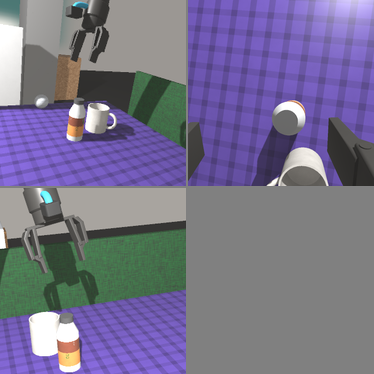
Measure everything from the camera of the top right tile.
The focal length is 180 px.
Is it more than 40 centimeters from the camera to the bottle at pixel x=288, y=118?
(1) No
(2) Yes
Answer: 1
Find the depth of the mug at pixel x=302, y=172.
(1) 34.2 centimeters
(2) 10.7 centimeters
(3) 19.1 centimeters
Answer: 1
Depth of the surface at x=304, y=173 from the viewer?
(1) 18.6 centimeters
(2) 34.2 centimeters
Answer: 2
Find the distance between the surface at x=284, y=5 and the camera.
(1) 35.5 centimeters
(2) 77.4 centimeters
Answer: 1
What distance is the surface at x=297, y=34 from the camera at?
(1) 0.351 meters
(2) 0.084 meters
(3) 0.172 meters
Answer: 1
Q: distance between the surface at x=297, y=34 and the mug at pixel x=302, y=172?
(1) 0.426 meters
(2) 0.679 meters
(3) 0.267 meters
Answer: 3
